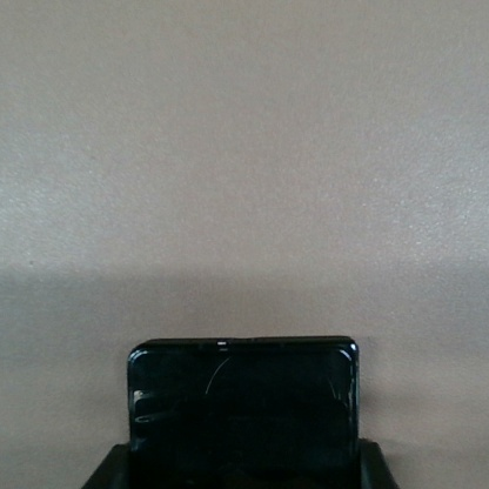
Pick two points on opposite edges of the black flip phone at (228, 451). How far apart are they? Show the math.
True span ≈ 6.7 cm
Opposite edges: (132, 452), (358, 450)
Span in pixels = √((358 - 132)² + (452 - 450)²) = 226 px
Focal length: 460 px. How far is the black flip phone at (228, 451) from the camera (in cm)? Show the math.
Depth = focal length × true span / span in pixels = 460 × 6.7 / 226 = 13.6 cm
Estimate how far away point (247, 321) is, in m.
0.144
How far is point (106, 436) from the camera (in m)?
0.146
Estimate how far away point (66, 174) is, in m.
0.141
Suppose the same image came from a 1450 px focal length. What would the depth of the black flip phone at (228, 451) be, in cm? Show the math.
Depth = focal length × true span / span in pixels = 1450 × 6.7 / 226 = 43.0 cm
